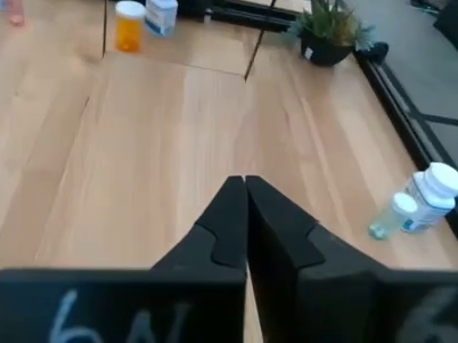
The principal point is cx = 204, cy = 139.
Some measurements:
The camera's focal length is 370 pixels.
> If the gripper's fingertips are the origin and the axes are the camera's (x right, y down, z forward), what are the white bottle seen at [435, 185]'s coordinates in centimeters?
[25.0, 3.7, 30.5]
